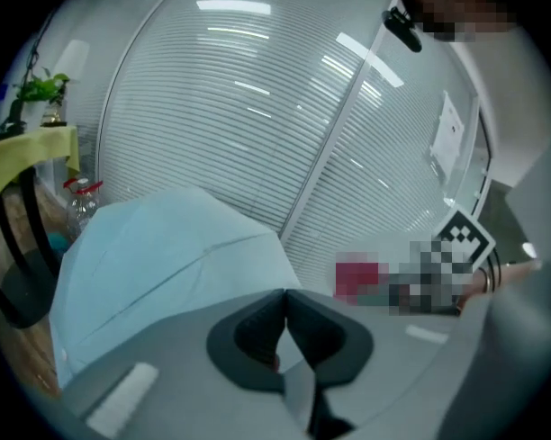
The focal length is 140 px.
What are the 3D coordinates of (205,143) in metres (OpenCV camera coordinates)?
(-0.271, -0.296, 0.456)

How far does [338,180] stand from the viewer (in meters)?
0.535

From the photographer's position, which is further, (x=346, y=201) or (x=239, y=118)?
(x=346, y=201)

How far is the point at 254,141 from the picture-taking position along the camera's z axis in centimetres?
46.9

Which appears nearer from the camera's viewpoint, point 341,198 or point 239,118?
point 239,118

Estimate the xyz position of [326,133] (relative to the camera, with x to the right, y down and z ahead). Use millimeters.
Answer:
(195, -337, 457)

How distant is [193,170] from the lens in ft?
1.613

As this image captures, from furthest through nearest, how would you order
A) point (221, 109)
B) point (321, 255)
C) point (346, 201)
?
1. point (321, 255)
2. point (346, 201)
3. point (221, 109)

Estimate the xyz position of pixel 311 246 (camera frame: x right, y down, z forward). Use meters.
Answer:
(0.178, 0.136, 0.658)

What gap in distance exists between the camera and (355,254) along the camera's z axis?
2.276 feet

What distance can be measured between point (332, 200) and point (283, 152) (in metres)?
0.293

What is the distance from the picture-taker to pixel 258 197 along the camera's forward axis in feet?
1.805

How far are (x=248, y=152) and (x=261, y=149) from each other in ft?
0.160

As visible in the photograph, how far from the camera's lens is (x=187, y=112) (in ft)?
1.305

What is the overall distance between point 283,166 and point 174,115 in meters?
0.500

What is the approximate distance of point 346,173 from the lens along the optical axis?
0.523m

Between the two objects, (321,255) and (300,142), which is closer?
(300,142)

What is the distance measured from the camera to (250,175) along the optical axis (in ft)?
1.694

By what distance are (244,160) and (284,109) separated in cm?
24.3

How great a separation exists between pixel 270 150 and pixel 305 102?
0.756ft

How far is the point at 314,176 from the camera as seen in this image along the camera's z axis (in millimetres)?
520

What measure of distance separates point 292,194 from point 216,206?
0.299 metres

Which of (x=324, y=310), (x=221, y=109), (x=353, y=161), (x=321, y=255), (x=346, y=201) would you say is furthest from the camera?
(x=321, y=255)
